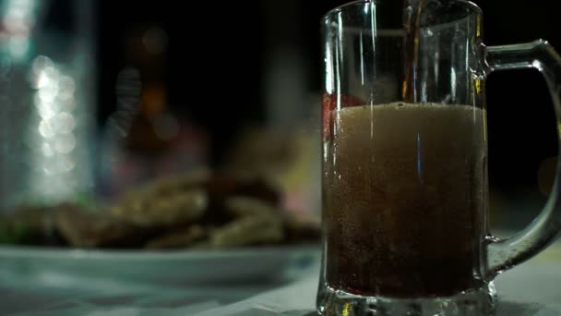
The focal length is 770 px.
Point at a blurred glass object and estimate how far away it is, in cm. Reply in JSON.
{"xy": [147, 120], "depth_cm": 86.6}
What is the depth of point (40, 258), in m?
0.49
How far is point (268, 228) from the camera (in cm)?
52.4
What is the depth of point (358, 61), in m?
0.42
